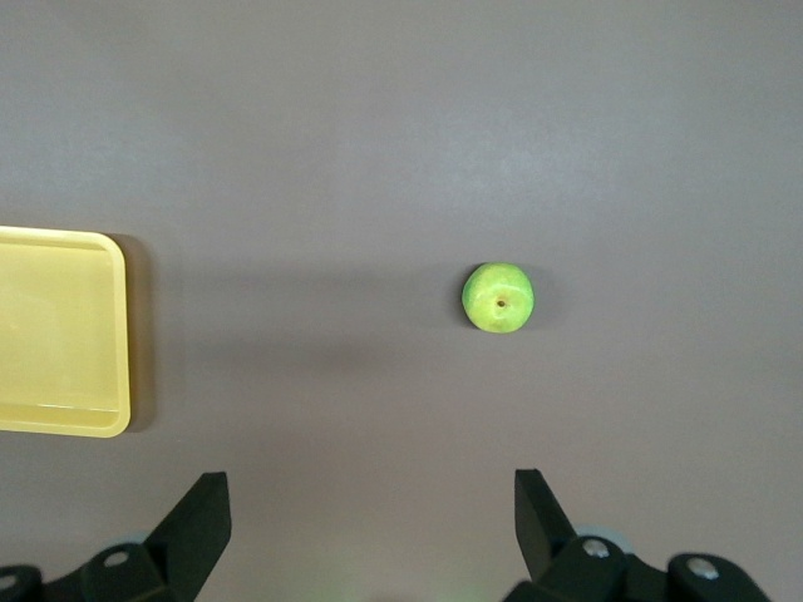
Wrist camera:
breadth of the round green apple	8 cm.
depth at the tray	61 cm.
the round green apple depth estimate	53 cm.
